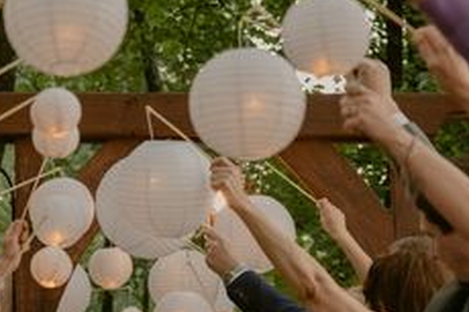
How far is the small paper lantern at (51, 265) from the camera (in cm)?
761.3
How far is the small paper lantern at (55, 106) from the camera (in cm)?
684.8
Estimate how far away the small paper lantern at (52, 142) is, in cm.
700.0
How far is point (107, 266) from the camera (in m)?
9.820
